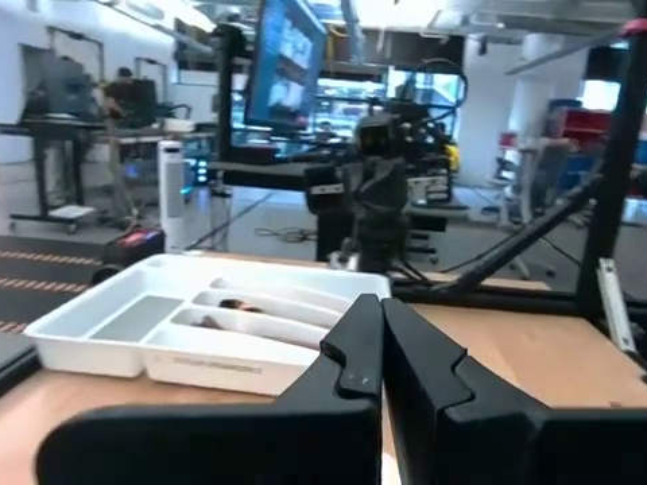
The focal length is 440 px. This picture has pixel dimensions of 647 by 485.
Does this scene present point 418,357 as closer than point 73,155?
Yes

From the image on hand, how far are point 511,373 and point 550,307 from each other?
0.821 feet

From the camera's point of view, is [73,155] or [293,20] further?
[73,155]

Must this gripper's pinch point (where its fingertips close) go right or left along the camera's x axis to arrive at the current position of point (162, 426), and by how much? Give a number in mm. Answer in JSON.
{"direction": "left", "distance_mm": 28}

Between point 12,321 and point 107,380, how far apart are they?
2359 mm

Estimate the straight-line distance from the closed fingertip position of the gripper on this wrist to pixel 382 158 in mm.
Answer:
472

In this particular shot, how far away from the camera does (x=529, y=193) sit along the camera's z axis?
11.732 ft

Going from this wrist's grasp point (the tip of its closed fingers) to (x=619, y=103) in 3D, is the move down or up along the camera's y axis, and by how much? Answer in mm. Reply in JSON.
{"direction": "up", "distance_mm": 231}

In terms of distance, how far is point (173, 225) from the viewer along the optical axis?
11.385 feet

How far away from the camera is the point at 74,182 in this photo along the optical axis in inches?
170.17

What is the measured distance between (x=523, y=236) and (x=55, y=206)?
4.627 meters

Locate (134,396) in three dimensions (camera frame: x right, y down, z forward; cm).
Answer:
(-19.1, 15.6, 44.8)

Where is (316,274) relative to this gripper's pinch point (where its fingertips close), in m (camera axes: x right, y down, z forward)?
(-0.027, 0.031, 0.603)

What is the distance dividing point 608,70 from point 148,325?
5266mm

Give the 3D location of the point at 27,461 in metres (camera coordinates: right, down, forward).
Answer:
(-0.241, 0.179, 0.363)

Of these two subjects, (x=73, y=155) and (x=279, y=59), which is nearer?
(x=279, y=59)

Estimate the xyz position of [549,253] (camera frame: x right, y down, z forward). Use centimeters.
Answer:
(200.1, 10.1, 375.8)

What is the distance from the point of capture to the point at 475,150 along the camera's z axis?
4617 millimetres

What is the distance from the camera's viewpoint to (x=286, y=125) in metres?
1.552

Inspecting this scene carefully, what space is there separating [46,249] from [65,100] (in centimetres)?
140.6

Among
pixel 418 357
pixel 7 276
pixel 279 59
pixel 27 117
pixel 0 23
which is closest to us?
pixel 418 357

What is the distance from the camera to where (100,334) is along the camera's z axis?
55.0cm

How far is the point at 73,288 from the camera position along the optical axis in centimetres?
280.6

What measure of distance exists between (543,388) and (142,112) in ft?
16.193

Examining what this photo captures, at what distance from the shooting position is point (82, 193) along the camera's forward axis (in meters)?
4.385

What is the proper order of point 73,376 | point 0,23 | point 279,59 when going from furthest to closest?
point 0,23
point 279,59
point 73,376

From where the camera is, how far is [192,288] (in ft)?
2.199
